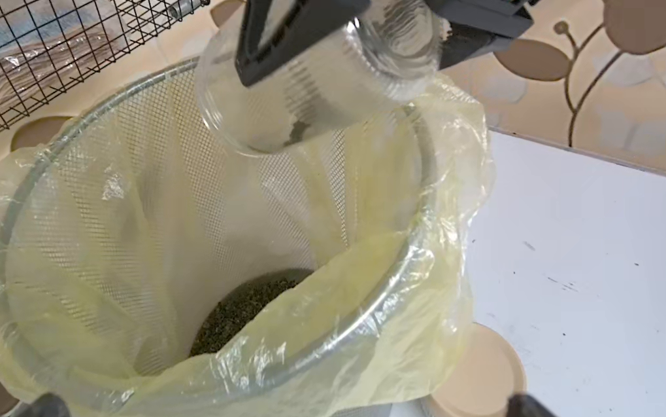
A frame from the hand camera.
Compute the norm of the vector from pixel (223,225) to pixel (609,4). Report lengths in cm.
51.6cm.
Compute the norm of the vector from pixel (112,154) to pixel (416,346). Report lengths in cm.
25.4cm.
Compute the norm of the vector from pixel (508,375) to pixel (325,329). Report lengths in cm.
24.3cm.
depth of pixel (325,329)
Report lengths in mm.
188mm.
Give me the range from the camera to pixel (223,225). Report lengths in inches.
17.2in.
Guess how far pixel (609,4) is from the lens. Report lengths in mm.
544mm.
